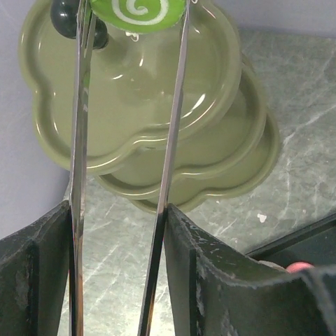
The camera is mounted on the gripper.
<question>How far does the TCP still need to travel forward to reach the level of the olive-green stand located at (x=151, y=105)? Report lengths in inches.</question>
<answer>Around 4.2 in forward.</answer>
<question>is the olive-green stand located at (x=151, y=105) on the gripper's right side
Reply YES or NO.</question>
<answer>YES</answer>
